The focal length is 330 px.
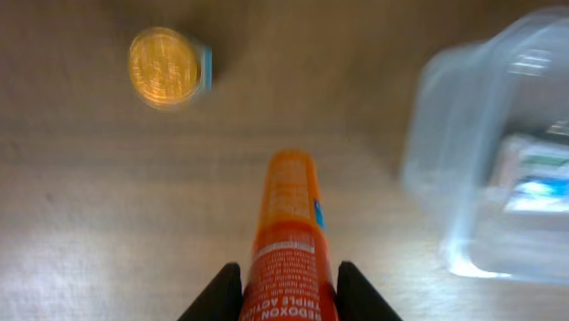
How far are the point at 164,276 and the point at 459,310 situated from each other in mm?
269

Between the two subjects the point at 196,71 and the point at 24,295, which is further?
the point at 24,295

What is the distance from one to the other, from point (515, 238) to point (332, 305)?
280 mm

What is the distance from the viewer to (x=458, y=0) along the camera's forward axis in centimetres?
23.1

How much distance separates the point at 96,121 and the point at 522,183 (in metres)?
0.319

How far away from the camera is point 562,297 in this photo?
0.981 ft

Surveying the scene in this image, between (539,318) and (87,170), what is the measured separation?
423 mm

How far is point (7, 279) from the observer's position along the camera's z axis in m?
0.277

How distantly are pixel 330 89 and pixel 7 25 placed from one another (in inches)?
8.99

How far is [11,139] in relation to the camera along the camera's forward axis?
248 millimetres

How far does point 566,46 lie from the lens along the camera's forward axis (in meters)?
0.239

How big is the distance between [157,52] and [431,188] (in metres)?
0.224

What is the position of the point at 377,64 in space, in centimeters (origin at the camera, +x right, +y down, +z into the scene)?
(7.0, -7.2, 24.5)

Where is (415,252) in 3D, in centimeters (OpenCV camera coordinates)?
(11.4, 8.0, 28.1)

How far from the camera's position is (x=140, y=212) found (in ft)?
0.869

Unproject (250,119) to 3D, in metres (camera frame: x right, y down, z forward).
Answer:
(-0.026, -0.031, 0.251)

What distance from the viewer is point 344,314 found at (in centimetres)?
7.7

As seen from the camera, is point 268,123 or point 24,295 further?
point 24,295

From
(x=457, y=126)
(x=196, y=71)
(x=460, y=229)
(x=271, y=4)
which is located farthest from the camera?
(x=460, y=229)

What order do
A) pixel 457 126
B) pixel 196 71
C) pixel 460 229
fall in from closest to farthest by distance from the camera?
pixel 196 71
pixel 457 126
pixel 460 229

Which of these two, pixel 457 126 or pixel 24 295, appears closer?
pixel 457 126

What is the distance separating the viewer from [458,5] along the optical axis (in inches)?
9.10

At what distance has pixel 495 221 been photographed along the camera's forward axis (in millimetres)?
276
